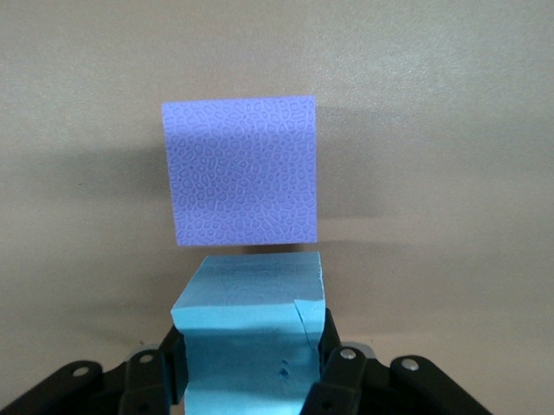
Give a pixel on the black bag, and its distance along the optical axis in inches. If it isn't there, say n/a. n/a
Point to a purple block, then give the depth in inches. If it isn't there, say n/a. (x=242, y=170), 5.1 in
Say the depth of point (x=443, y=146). Approximately 7.3 in
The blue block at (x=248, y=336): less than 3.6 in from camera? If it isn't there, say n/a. No
